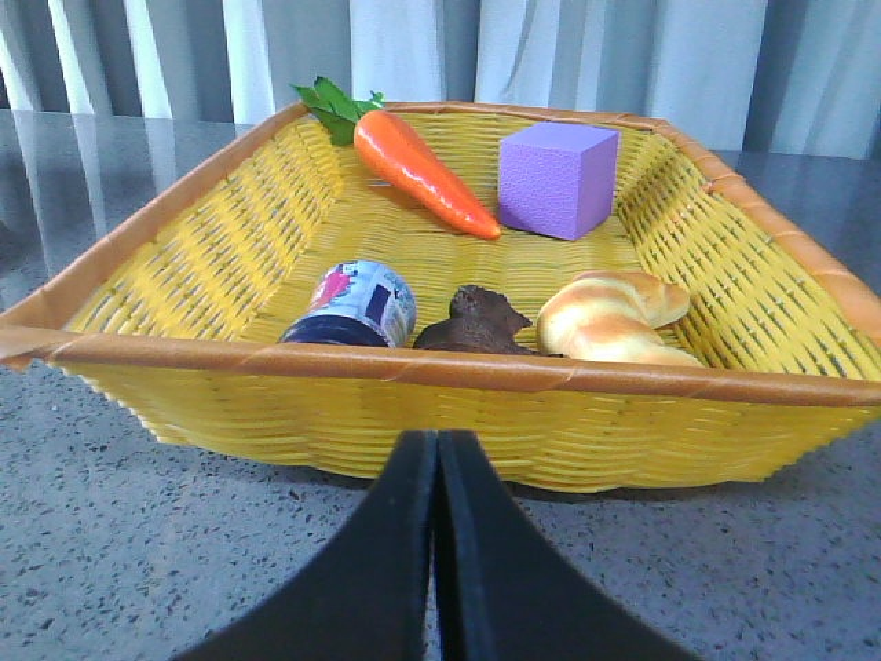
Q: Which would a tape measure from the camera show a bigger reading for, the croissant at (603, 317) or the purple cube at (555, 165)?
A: The purple cube
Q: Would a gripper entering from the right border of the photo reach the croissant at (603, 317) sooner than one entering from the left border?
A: Yes
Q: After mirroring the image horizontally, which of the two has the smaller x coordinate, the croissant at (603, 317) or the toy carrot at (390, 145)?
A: The croissant
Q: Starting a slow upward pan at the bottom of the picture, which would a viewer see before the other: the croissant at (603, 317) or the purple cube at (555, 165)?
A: The croissant
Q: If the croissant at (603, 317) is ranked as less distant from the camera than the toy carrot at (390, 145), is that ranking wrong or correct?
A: Correct
